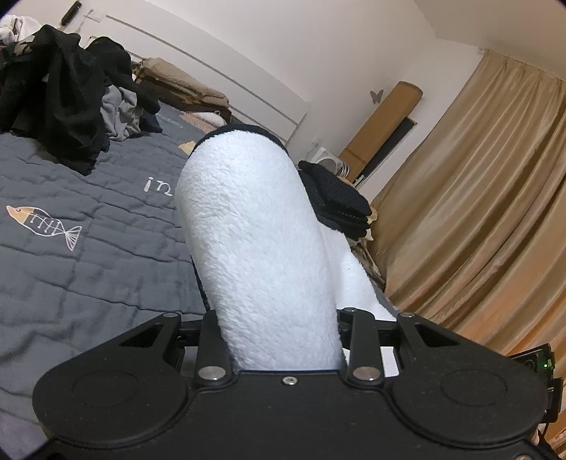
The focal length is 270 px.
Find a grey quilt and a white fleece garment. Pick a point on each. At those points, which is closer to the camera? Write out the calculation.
Grey quilt: at (95, 256), depth ≈ 29.8 cm
White fleece garment: at (250, 225), depth ≈ 9.2 cm
Comparison: 9.2 < 29.8
Answer: white fleece garment
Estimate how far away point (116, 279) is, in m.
0.300
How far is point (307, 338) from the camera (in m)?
0.083
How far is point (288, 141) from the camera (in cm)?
202.8
